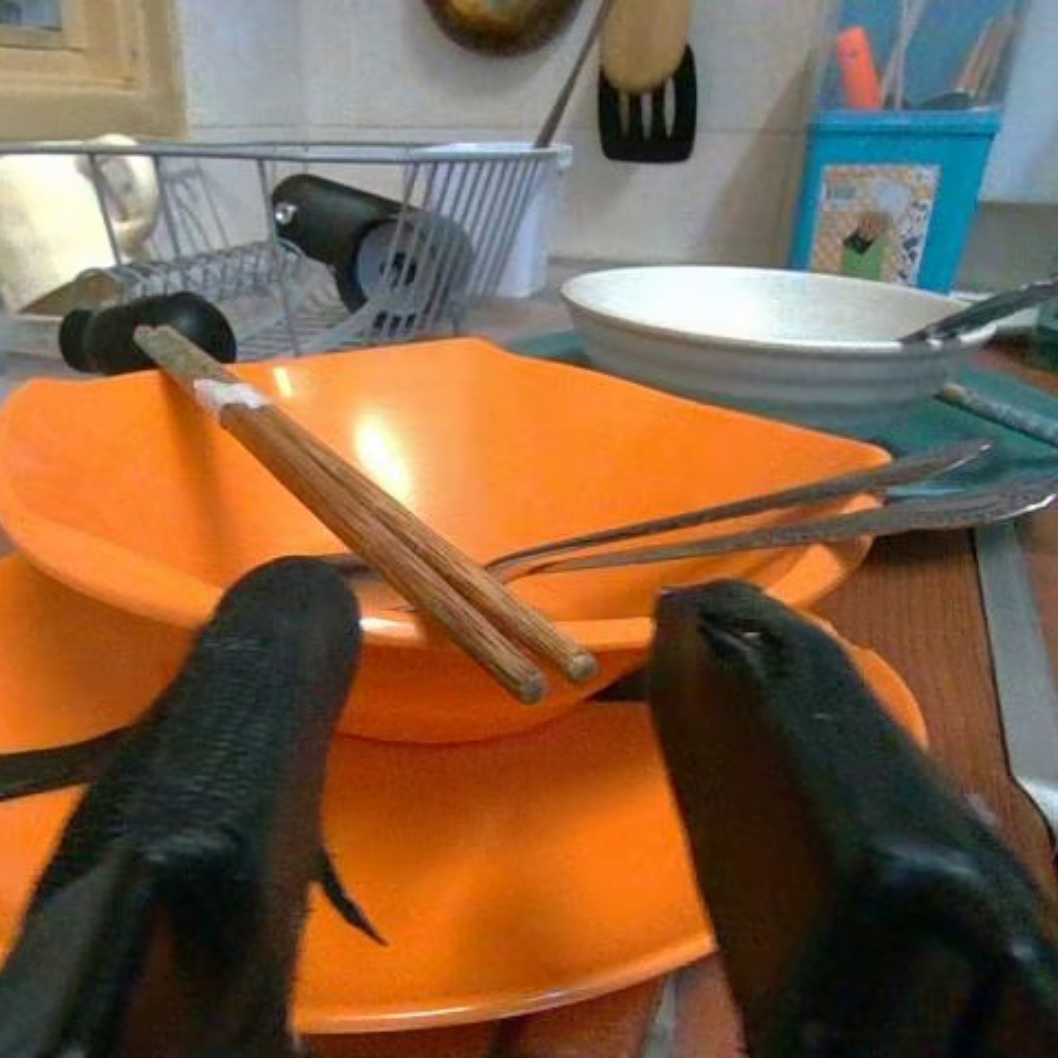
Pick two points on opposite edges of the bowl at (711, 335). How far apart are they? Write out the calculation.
True size ≈ 13.7 cm
Edges: (570, 315), (957, 370)
Size in pixels = √((957 − 570)² + (370 − 315)²) = 391 px
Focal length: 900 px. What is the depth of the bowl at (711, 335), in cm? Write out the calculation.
Depth = focal length × true size / size in pixels = 900 × 13.7 / 391 = 31.5 cm
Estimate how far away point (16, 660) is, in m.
0.208
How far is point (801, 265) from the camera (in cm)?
57.2
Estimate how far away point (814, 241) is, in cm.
56.4
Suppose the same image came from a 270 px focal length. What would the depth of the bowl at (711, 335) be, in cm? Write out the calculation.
Depth = focal length × true size / size in pixels = 270 × 13.7 / 391 = 9.5 cm
